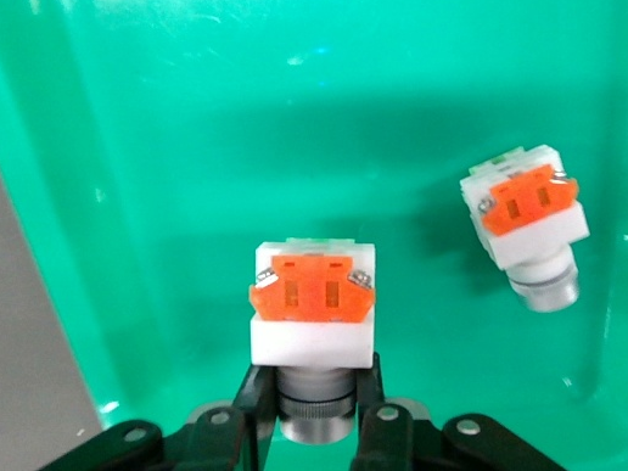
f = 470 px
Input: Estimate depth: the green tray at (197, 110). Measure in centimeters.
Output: 19 centimeters, roughly.
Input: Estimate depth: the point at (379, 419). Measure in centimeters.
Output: 12 centimeters, roughly.
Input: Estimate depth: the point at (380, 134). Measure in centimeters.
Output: 19 centimeters, roughly.
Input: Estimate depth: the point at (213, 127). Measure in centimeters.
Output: 19 centimeters, roughly.
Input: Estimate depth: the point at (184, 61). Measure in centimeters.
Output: 18 centimeters, roughly.
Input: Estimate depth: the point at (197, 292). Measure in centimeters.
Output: 22 centimeters, roughly.
